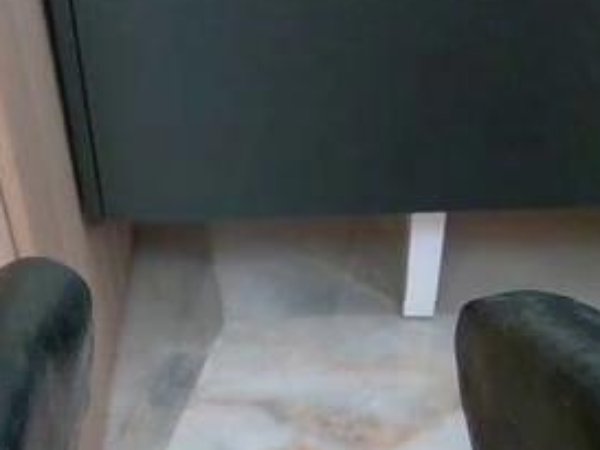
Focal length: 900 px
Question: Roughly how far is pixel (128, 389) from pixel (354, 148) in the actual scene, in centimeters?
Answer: around 38.3 centimeters

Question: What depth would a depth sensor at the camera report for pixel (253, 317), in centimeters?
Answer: around 110.1 centimeters

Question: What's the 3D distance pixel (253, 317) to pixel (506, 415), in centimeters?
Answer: around 101.6 centimeters

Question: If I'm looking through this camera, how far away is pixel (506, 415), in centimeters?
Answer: around 9.3 centimeters

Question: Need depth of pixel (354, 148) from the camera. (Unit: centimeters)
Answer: around 86.2 centimeters

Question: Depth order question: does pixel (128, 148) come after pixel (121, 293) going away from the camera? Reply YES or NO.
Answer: NO

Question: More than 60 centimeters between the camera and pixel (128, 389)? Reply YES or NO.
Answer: YES

